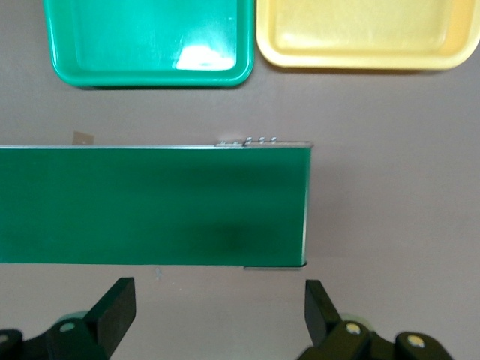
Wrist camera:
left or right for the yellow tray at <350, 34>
right

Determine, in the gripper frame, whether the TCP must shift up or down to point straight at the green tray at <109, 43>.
up

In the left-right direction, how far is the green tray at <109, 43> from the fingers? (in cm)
left by 16.0

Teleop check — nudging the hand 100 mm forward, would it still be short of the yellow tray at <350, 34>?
Yes

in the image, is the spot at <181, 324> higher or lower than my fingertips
Lower

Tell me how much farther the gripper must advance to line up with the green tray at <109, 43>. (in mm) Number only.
238

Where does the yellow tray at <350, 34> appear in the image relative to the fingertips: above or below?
Above

